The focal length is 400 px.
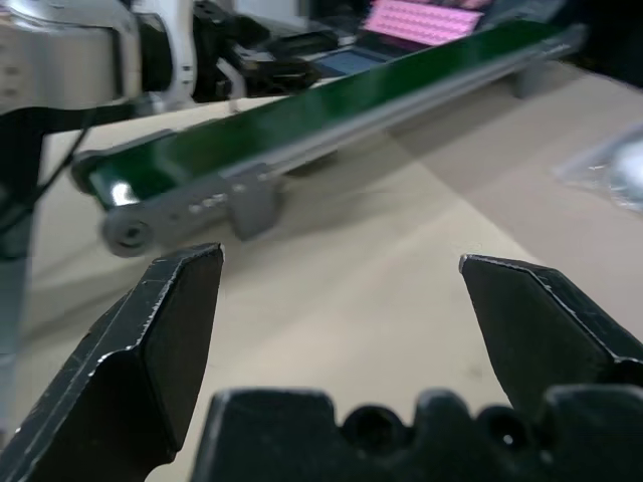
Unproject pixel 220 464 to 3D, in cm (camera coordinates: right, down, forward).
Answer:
(-1.1, 2.4, 4.2)

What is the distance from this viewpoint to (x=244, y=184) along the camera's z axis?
31.7 centimetres

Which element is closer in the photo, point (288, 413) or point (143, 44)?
point (288, 413)

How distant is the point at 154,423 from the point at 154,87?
0.939 feet

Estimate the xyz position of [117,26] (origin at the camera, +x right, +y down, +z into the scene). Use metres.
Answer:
(-0.128, -0.135, 0.249)

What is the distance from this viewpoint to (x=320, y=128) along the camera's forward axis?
0.365m

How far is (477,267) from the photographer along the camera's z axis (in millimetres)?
98

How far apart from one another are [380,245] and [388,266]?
2.6 centimetres

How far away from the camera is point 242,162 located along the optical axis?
0.322 metres

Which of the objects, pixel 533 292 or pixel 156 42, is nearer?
pixel 533 292

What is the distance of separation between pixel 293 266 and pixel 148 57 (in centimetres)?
18.8

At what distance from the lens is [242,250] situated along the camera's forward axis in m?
0.344

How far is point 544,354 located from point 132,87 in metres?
0.294

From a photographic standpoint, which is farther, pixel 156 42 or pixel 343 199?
pixel 343 199

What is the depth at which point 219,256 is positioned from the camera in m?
0.101

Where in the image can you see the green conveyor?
(301, 122)

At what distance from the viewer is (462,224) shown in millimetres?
365

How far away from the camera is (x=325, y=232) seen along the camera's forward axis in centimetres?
36.0
